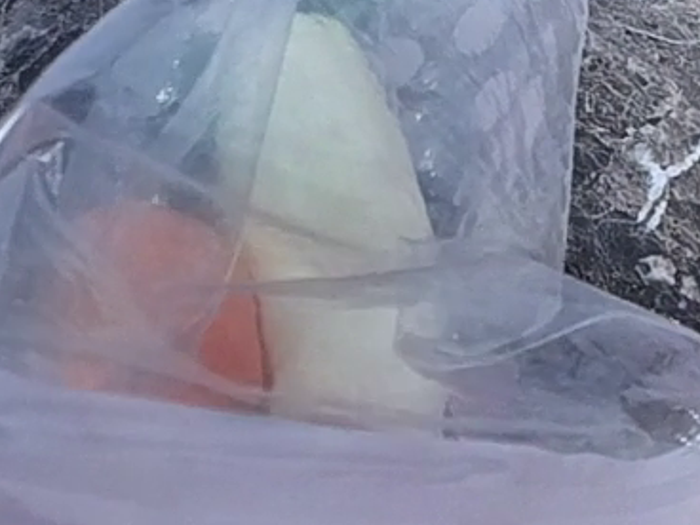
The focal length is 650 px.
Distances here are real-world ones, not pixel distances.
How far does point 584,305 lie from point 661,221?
0.166 feet

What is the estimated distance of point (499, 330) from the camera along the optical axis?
22.3cm

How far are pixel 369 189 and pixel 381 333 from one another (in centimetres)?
5.5

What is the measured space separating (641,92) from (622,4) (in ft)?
0.180

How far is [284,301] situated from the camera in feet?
0.722

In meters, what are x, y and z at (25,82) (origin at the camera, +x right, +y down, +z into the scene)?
(-0.178, -0.100, 0.319)

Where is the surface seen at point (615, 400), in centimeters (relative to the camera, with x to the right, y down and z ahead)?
(9.3, 4.8, 21.3)

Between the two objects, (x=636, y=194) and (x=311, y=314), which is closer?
(x=311, y=314)

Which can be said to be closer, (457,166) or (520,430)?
(520,430)

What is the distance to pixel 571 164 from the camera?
0.256 metres

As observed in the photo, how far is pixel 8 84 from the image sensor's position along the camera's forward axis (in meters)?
0.321

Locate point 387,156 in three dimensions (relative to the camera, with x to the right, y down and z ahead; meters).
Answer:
(0.014, -0.040, 0.244)

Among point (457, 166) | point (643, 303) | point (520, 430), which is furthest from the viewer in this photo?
point (457, 166)

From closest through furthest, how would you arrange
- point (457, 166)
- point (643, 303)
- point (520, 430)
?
point (520, 430) < point (643, 303) < point (457, 166)

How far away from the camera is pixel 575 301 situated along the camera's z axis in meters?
0.231

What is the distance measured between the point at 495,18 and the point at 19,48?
0.264 metres

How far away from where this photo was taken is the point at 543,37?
0.280 meters

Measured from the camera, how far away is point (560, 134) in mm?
262

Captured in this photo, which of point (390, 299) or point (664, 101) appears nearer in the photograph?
point (390, 299)

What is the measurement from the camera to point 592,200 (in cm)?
24.8

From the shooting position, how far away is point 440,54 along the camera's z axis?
0.271m

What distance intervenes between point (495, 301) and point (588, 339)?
0.037 m

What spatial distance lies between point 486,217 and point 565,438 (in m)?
0.088
